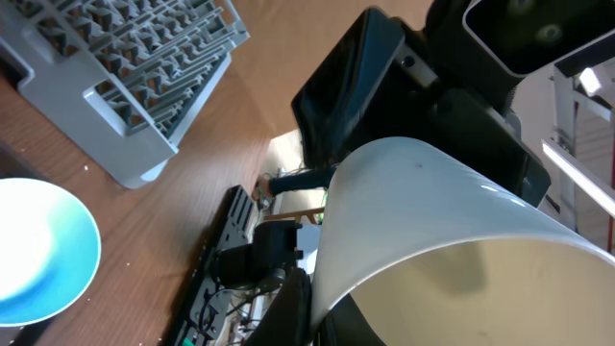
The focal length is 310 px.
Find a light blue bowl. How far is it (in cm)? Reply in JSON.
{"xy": [50, 236], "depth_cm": 30.0}
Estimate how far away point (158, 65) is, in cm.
51.5
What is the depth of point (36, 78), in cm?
31.8
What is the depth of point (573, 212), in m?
3.57
